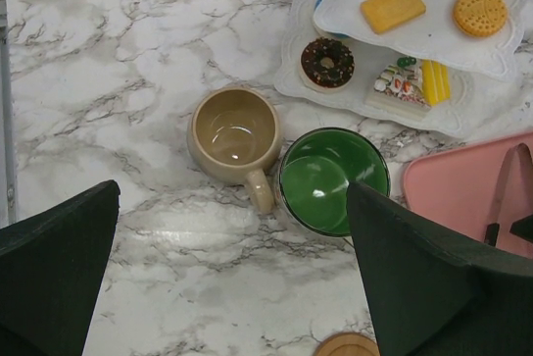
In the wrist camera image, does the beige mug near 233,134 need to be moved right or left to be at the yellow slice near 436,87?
right
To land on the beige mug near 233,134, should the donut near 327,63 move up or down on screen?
down
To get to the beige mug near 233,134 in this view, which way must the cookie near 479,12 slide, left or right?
left
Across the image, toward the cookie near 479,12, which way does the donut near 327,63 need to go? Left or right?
right
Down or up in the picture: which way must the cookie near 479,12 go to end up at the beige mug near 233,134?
down
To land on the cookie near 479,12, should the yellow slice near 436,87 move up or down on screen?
up
